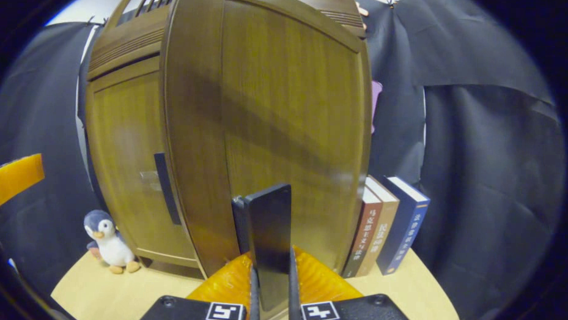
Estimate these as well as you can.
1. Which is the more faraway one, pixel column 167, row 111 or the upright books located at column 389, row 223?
the upright books located at column 389, row 223
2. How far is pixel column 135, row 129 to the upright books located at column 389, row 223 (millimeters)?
around 552 mm
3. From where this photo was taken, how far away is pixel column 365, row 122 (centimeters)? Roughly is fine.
around 28 cm
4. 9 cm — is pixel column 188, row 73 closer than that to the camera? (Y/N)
N
